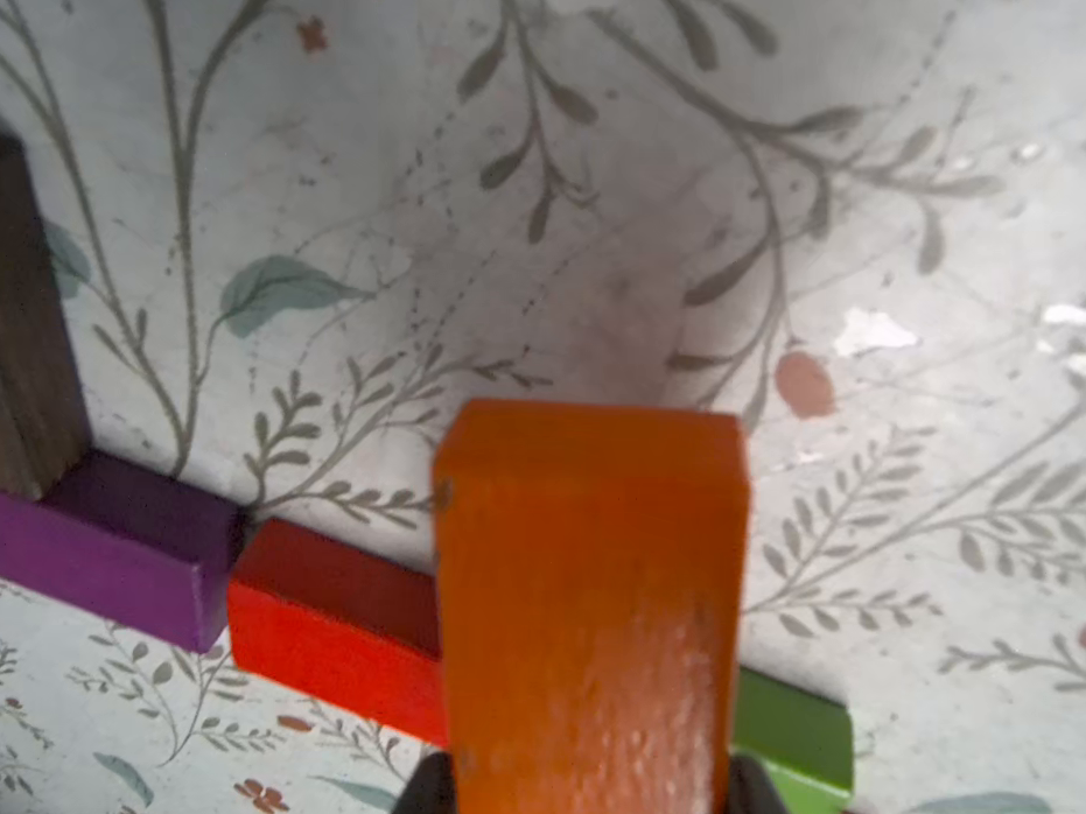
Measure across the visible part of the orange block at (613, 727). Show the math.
Physical span: about 2.8 cm
Endpoints: (452, 727), (729, 727)
Span in pixels = 729 - 452 = 277 px
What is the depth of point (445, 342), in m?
0.119
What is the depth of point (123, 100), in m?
0.108
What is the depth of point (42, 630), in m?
0.207
